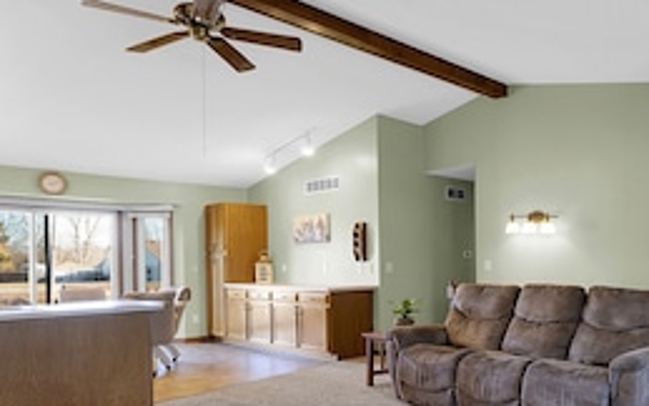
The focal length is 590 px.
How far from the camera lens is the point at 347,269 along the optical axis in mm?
7541

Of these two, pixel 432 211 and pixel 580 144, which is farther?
pixel 432 211

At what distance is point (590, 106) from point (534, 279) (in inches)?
70.6

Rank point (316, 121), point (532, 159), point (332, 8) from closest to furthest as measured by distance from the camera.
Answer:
point (332, 8)
point (532, 159)
point (316, 121)

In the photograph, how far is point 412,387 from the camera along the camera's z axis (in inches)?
180

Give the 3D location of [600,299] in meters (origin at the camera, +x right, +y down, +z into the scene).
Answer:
(2.04, 0.71, 3.95)

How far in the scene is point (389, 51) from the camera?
17.0 ft

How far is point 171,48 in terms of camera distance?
18.3 ft

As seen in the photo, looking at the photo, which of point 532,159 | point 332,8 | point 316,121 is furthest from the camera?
point 316,121

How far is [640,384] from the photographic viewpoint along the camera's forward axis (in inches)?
123

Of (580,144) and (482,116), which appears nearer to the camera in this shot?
(580,144)

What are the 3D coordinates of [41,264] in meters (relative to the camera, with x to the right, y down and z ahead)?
(-3.41, 0.87, 9.02)

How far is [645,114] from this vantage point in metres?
4.81

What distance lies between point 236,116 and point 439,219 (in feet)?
8.61

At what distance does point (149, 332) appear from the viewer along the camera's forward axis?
191 inches

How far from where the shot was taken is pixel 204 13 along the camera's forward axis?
3.94 m

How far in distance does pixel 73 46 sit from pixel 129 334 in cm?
230

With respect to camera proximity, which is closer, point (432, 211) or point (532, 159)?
point (532, 159)

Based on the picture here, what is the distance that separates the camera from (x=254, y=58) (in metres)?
5.75

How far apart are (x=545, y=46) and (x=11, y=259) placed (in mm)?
7257

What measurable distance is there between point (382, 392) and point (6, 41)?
12.9ft

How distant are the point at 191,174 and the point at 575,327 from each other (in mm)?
6139

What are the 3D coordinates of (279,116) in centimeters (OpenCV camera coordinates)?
(-36, -93, 705)
